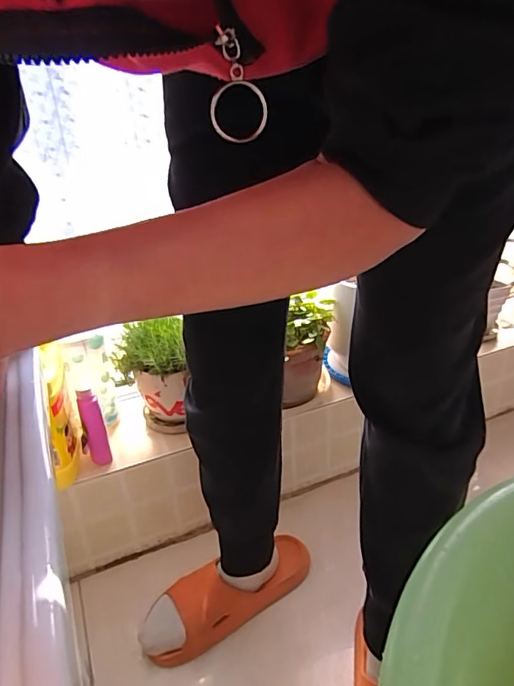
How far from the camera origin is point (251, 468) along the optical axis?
0.595 m

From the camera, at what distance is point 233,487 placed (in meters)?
0.615

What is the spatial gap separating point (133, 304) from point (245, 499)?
0.474 meters

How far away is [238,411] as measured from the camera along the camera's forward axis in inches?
21.37

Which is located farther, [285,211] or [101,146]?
[101,146]

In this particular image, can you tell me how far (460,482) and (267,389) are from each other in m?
0.222

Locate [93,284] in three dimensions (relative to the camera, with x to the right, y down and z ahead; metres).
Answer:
(-0.067, -0.024, 0.195)

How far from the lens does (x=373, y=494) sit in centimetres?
53.3

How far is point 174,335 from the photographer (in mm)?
764

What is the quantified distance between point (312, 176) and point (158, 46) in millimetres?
88

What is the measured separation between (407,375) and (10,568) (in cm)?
36.2

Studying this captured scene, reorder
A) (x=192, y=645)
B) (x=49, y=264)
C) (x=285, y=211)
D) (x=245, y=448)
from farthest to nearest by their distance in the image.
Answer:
(x=192, y=645)
(x=245, y=448)
(x=285, y=211)
(x=49, y=264)

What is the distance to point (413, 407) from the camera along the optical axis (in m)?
0.465

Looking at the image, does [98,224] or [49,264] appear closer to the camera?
[49,264]

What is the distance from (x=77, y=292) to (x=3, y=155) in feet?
0.540

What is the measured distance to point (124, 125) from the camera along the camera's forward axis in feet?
2.504

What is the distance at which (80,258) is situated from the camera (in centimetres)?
19.2

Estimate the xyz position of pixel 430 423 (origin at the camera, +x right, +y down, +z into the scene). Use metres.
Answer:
(0.169, 0.079, 0.462)

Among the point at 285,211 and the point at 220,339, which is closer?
the point at 285,211

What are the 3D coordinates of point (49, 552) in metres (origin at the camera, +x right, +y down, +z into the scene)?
(-0.112, 0.113, 0.258)

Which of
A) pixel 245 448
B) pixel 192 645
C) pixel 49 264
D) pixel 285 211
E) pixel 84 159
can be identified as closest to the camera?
pixel 49 264

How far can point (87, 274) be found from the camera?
0.635 feet

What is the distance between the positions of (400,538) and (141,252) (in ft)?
1.358
